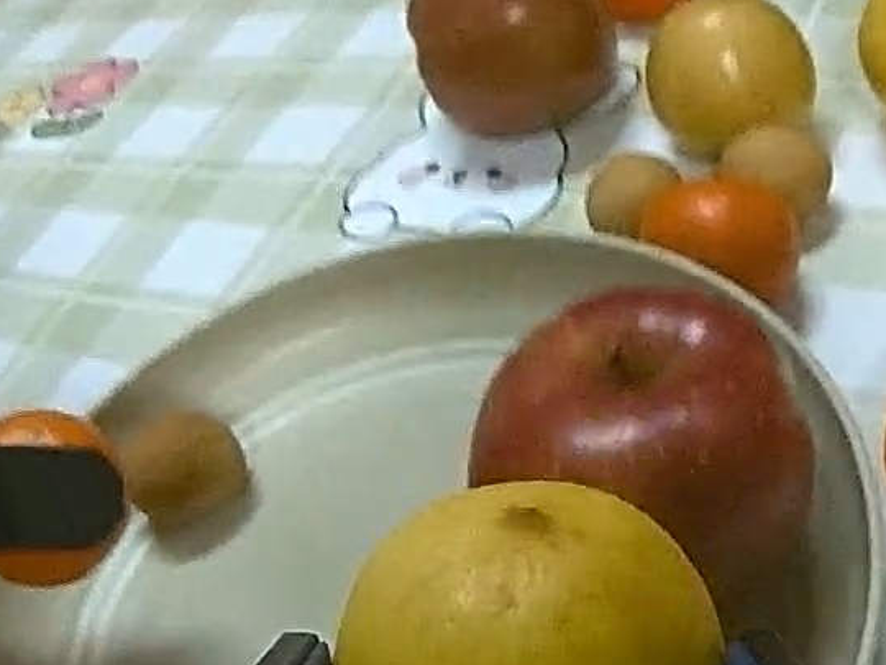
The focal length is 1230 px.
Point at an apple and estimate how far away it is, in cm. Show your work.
Location: (653, 399)
Opposite edges: (516, 347), (810, 508)
Size in the image = sqrt((810 - 516)^2 + (508 - 347)^2) = 335 px
Physical size ≈ 5.9 cm
Depth = focal length * physical size / size in the image = 1230 * 5.9 / 335 = 21.7 cm
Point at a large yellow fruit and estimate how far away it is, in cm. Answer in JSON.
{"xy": [525, 659], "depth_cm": 12.8}
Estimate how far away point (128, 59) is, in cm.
49.5
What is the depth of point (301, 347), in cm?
30.8
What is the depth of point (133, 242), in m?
0.39
